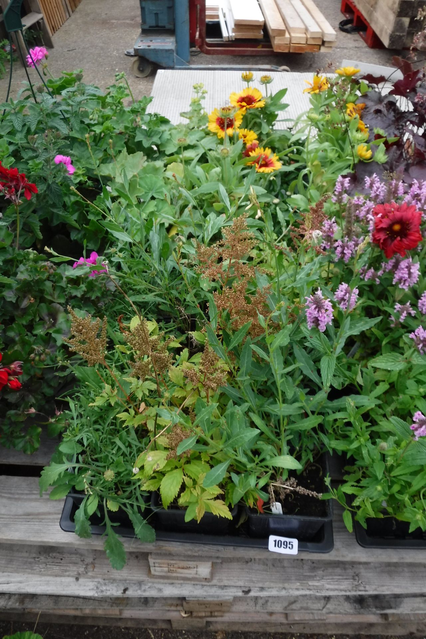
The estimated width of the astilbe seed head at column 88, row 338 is 0.050 m.
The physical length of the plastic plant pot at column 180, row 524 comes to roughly 0.119 m.
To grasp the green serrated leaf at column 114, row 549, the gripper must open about 0.027 m.
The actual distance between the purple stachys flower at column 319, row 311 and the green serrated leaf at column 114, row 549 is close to 0.443 m.
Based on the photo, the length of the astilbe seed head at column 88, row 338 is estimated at 0.080 m.
